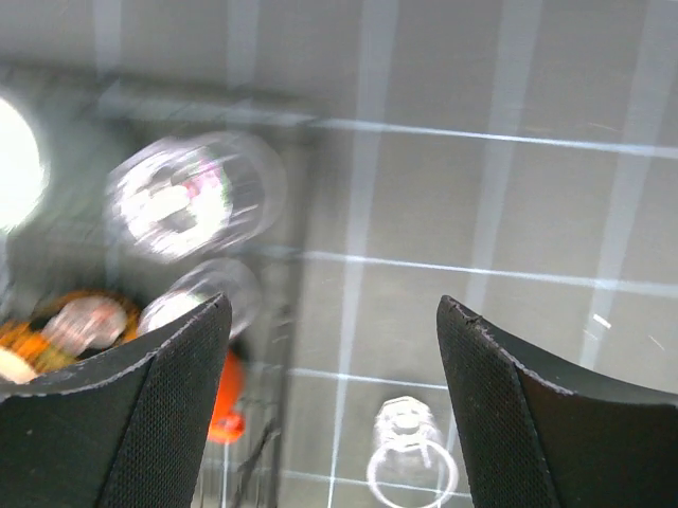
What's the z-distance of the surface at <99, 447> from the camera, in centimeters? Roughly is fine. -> I'd estimate 7 centimeters.
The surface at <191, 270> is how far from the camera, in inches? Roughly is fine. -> It's roughly 14 inches from the lens.
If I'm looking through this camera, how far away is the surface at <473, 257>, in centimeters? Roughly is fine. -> It's roughly 34 centimeters from the lens.
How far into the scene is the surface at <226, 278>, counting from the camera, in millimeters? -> Its depth is about 311 millimeters.
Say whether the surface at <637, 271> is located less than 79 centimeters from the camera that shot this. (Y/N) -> Y
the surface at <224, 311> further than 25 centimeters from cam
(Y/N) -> N
